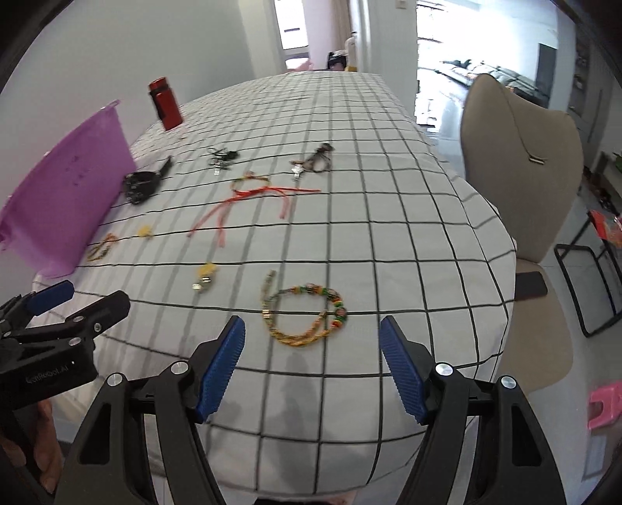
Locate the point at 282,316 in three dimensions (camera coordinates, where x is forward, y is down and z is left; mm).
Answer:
(178, 38, 22)

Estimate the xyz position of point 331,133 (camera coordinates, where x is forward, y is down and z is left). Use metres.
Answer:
(0.353, -0.218, -0.031)

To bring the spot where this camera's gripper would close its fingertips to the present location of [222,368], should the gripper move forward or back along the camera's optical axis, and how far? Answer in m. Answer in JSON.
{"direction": "back", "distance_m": 0.046}

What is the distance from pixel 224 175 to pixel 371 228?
0.225 metres

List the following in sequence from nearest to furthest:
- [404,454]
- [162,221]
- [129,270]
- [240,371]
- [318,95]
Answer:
[404,454]
[240,371]
[129,270]
[162,221]
[318,95]

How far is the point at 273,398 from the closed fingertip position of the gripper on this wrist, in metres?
0.061

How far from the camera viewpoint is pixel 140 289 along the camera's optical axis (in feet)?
0.689

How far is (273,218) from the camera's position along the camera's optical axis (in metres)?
0.242

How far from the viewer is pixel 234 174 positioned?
30.9cm

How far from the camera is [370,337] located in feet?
0.527

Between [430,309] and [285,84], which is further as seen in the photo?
[285,84]

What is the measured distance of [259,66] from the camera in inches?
60.46

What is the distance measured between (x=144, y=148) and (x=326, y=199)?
0.635 m

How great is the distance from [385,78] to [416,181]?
6.827 ft

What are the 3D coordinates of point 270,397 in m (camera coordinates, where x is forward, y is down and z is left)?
(0.143, 0.089, 0.028)

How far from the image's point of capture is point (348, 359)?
0.153 meters

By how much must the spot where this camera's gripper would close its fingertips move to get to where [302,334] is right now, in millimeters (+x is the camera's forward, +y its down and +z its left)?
(39, 13, 8)

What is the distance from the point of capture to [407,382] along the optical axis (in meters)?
0.078

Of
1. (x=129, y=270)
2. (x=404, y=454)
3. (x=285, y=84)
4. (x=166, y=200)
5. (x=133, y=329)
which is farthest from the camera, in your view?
(x=285, y=84)

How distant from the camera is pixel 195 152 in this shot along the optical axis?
38.8 centimetres

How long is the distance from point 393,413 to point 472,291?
0.385 feet

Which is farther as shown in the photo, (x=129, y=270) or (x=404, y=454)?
(x=129, y=270)

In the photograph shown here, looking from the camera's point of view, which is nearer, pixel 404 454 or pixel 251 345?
pixel 404 454

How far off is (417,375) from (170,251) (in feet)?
0.855

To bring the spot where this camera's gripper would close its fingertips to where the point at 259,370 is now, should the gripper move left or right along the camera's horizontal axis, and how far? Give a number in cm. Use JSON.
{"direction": "left", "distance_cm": 3.8}

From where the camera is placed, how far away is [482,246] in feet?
0.630

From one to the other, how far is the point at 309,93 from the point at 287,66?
1.809 m
